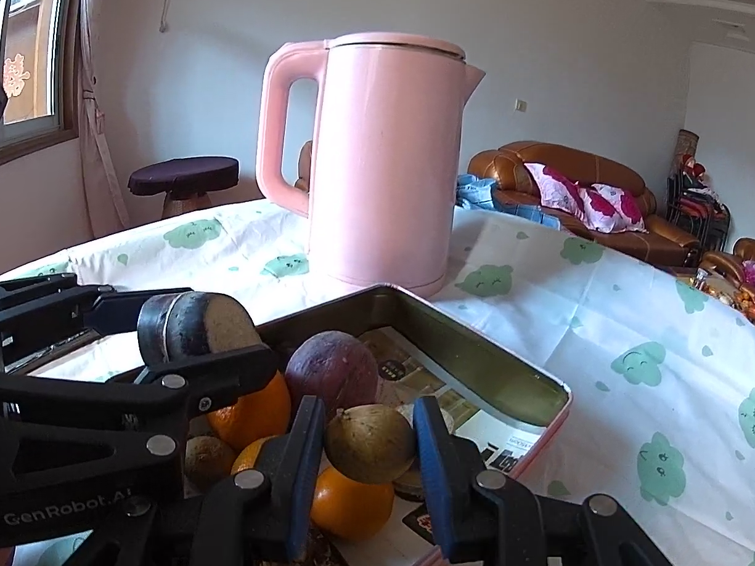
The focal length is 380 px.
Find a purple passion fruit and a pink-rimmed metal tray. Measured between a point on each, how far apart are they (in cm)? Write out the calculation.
Purple passion fruit: pixel (334, 369), depth ≈ 18.1 cm
Pink-rimmed metal tray: pixel (509, 366), depth ≈ 20.4 cm
Difference across the image ≈ 9.7 cm
Depth difference = 20.4 − 18.1 = 2.3 cm
Total distance = √(difference across the image² + depth difference²) = √(9.7² + 2.3²) = 10.0 cm
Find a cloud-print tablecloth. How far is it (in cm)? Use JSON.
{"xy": [669, 378], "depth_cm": 25.1}
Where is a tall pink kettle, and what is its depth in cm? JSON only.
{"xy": [379, 156], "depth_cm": 27.9}
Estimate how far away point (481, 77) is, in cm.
27.8
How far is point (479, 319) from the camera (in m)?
0.312
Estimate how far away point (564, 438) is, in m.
0.204
